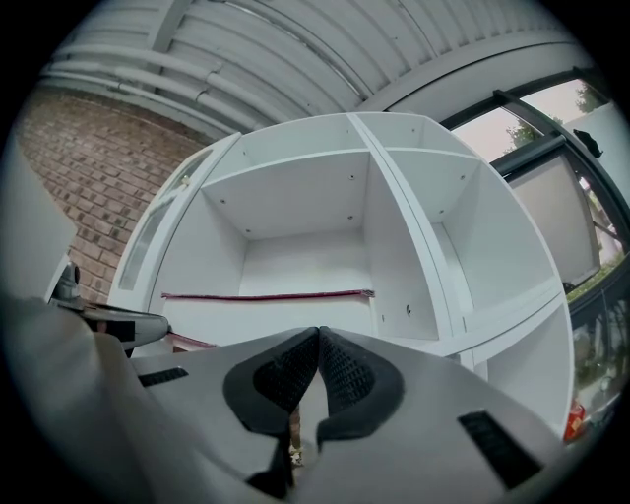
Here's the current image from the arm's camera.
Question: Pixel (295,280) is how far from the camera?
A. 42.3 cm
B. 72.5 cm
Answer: A.

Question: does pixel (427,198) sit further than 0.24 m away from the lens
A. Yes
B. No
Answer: A.

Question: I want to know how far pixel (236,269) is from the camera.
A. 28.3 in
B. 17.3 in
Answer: B.

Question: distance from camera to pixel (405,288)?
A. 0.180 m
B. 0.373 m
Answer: A.

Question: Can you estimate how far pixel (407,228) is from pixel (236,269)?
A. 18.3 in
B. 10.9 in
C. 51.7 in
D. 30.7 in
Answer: A.

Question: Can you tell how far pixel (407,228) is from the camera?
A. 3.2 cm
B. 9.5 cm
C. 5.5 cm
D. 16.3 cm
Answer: D.

